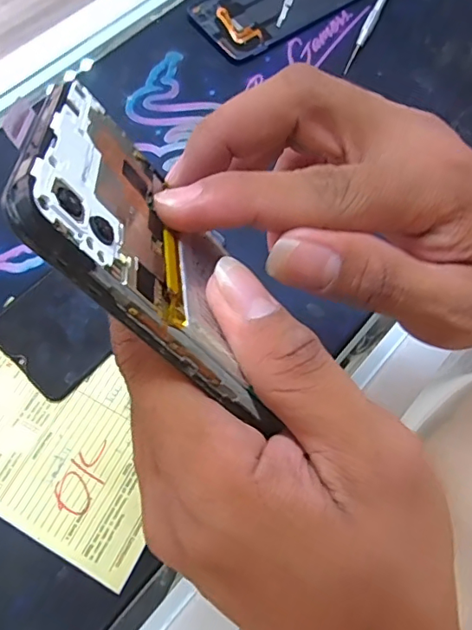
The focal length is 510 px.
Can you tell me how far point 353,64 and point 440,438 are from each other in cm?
30.6

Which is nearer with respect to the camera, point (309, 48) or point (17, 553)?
point (17, 553)

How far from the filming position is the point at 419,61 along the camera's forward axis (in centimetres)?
41.8

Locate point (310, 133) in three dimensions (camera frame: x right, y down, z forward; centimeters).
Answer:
(2.5, -6.0, 16.5)

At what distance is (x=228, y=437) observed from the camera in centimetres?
12.9

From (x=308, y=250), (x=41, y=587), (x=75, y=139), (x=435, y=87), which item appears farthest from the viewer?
(x=435, y=87)

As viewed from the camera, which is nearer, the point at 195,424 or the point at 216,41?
the point at 195,424

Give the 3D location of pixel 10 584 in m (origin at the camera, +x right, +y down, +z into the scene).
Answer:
(-0.118, 0.140, 0.286)

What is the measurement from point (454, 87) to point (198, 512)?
418mm

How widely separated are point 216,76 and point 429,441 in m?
0.315

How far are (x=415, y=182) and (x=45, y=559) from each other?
268 mm

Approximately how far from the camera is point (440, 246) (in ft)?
0.547

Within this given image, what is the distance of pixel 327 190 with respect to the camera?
15.2 centimetres

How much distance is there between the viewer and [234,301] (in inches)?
5.56

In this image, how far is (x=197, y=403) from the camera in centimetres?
12.9

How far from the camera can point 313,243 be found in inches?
5.99

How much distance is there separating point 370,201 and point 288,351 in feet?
0.181

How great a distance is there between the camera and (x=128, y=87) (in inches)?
15.71

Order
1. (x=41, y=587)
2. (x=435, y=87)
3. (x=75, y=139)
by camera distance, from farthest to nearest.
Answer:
(x=435, y=87) → (x=41, y=587) → (x=75, y=139)

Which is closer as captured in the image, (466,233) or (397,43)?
(466,233)

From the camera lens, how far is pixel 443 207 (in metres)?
0.160

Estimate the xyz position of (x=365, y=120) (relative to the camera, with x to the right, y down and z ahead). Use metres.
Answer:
(0.043, -0.065, 0.165)

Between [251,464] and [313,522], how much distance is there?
19 millimetres
